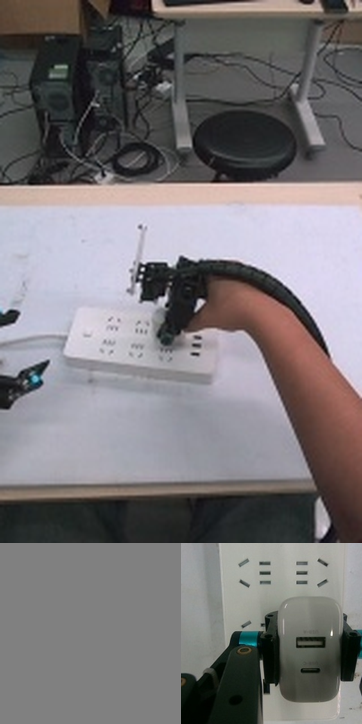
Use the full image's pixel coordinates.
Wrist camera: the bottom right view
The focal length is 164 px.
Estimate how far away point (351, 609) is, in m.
0.146
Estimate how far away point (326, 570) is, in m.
0.111
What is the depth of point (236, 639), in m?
0.087
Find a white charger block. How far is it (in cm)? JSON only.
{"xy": [310, 645], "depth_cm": 8.5}
